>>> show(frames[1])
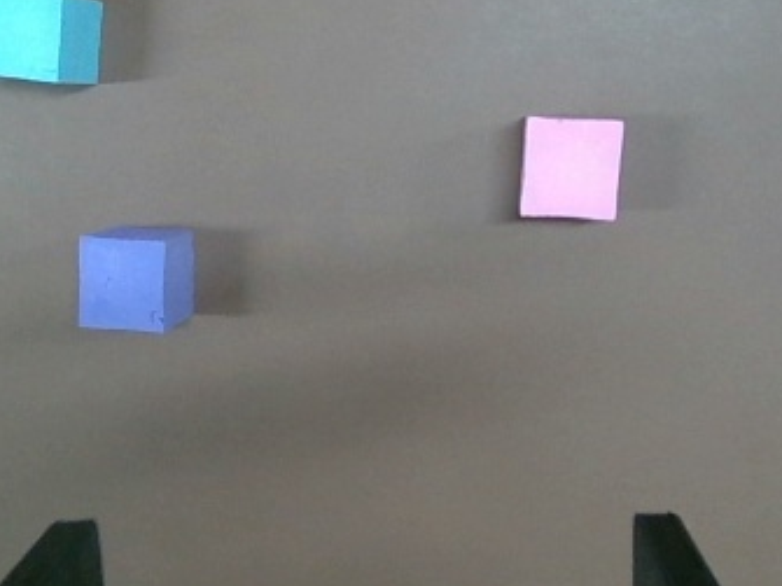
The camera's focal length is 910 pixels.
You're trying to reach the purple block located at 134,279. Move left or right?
left
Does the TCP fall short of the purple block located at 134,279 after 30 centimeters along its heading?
Yes
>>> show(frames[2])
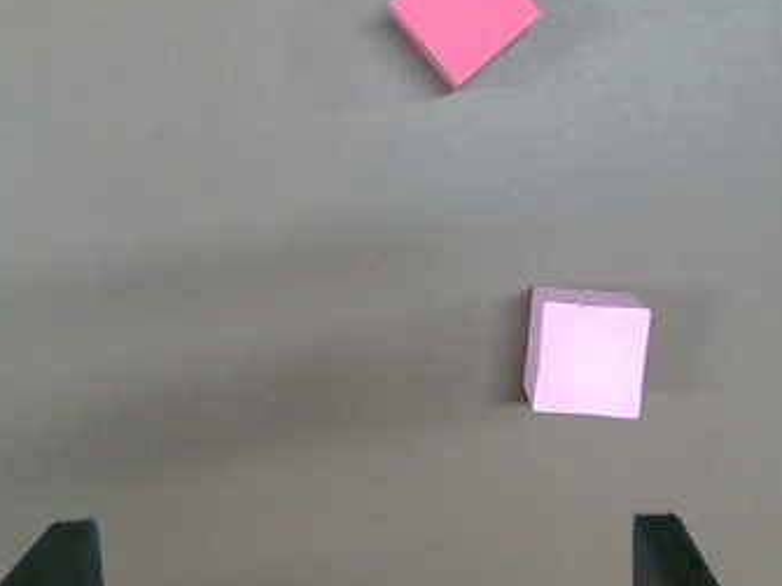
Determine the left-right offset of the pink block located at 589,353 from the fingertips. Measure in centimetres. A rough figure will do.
right by 10
